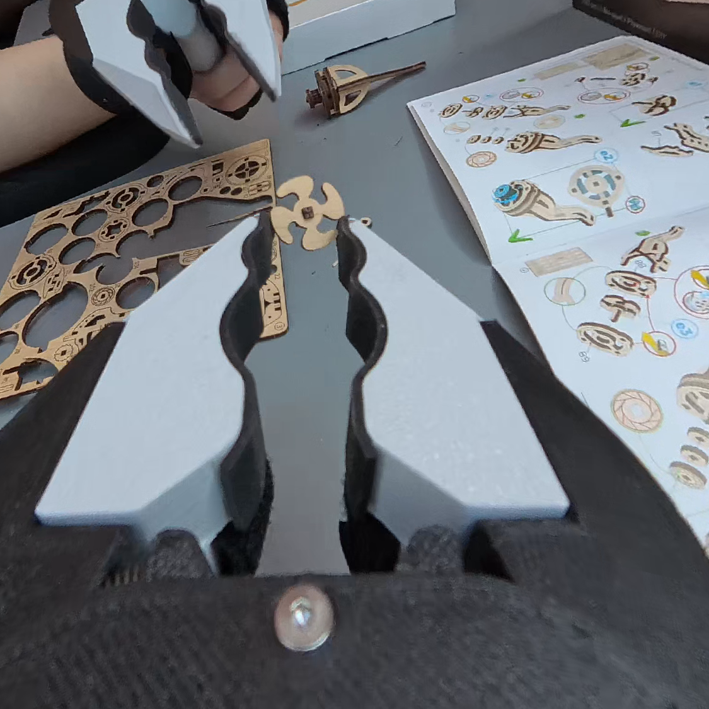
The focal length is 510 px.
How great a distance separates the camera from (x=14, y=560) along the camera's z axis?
61 mm

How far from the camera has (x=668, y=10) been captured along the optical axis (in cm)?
27.2

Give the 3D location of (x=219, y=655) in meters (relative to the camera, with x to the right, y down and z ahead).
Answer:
(-0.013, 0.027, 0.053)

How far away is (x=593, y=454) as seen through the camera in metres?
0.077

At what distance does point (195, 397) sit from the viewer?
80 millimetres

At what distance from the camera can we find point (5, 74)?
1.021ft

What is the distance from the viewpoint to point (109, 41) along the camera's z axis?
17.5cm

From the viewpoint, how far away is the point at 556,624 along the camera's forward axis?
0.187 feet

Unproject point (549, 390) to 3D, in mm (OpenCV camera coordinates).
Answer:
(30, 4, 86)

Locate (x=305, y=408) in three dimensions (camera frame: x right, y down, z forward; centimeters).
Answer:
(-2.2, 2.0, 21.7)

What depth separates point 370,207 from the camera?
273 millimetres

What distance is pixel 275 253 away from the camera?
10.40 inches
